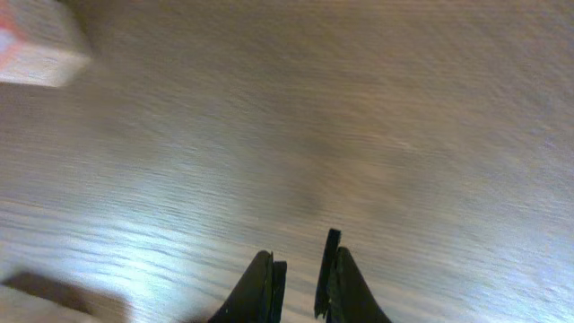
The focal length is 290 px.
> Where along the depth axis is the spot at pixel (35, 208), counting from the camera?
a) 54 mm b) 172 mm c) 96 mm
b) 172 mm
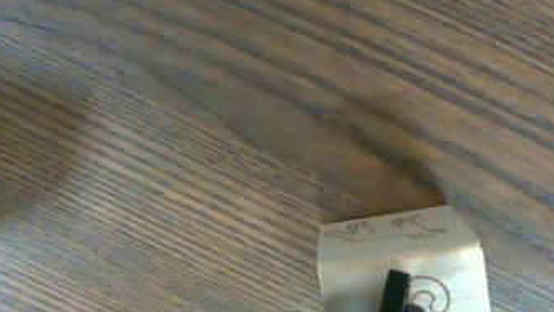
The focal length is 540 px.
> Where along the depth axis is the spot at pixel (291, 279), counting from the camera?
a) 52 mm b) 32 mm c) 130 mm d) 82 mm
c) 130 mm
